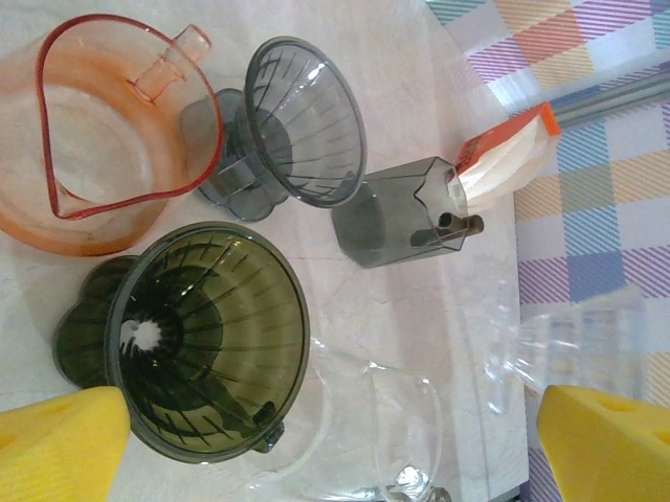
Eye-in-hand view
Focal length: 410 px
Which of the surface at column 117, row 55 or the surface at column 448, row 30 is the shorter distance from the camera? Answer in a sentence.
The surface at column 117, row 55 is in front.
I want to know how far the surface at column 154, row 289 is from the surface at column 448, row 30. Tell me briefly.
65.4 cm or so.
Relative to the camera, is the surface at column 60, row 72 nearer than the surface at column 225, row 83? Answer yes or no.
yes
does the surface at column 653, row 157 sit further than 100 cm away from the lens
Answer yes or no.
no
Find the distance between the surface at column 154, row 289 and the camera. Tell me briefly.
22.0 cm or so.
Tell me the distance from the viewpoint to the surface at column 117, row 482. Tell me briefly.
Somewhere near 21.8 cm.
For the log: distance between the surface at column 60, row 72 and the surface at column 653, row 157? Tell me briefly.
Around 89.4 cm, point to point.
